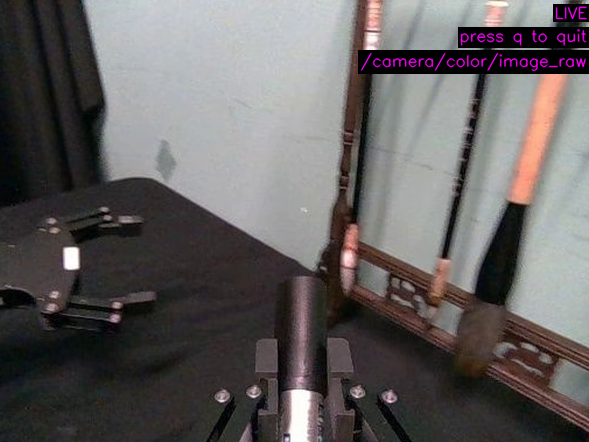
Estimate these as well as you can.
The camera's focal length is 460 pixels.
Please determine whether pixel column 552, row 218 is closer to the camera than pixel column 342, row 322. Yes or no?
yes
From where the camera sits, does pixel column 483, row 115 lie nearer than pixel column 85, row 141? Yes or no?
yes
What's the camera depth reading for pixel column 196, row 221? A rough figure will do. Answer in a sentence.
The range from the camera to pixel column 196, row 221 is 679 millimeters.
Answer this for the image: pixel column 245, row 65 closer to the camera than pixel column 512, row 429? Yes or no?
no
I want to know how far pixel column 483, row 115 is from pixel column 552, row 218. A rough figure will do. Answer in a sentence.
A straight line from pixel column 483, row 115 to pixel column 552, row 218 would be 95 millimeters long.
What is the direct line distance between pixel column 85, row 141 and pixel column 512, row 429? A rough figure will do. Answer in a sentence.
Pixel column 85, row 141 and pixel column 512, row 429 are 859 millimeters apart.
